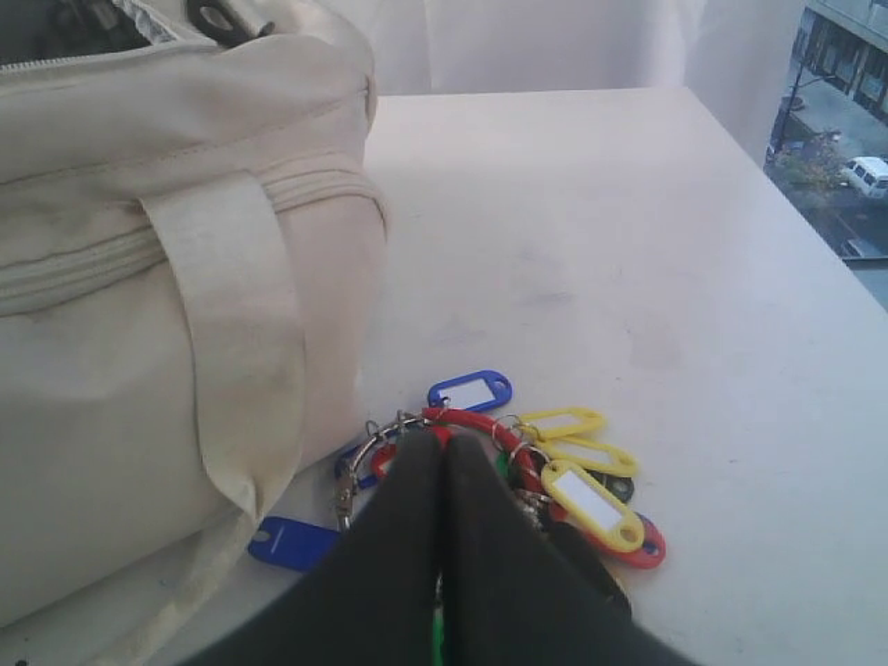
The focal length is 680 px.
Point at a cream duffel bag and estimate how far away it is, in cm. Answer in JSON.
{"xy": [192, 225], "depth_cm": 22.6}
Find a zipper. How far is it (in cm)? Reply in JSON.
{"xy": [45, 283], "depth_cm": 20.9}
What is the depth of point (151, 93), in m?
0.228
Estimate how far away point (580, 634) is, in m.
0.064
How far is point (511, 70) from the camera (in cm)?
77.1
